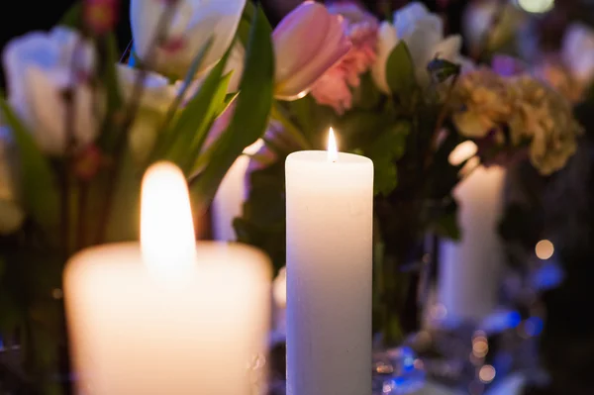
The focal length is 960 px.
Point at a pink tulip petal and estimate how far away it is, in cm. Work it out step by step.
Location: (318, 62)
Endpoints: (284, 98), (344, 33)
Apparent size = sqrt((344 - 284)^2 + (98 - 33)^2) = 88 px
Physical size: about 5.9 cm
Distance from the camera = focal length * physical size / apparent size = 960 * 5.9 / 88 = 64.4 cm
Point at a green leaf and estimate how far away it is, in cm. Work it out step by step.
Location: (244, 110)
Endpoints: (208, 201), (271, 29)
Apparent size = sqrt((271 - 208)^2 + (201 - 29)^2) = 183 px
Physical size: about 11.3 cm
Distance from the camera = focal length * physical size / apparent size = 960 * 11.3 / 183 = 59.3 cm
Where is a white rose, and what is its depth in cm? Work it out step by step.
Location: (147, 107)
Endpoints: (146, 157), (148, 72)
Apparent size = sqrt((148 - 146)^2 + (157 - 72)^2) = 85 px
Physical size: about 5.1 cm
Distance from the camera = focal length * physical size / apparent size = 960 * 5.1 / 85 = 57.6 cm
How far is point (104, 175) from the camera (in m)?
0.56
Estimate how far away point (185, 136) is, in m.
0.58
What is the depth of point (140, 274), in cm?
45.4
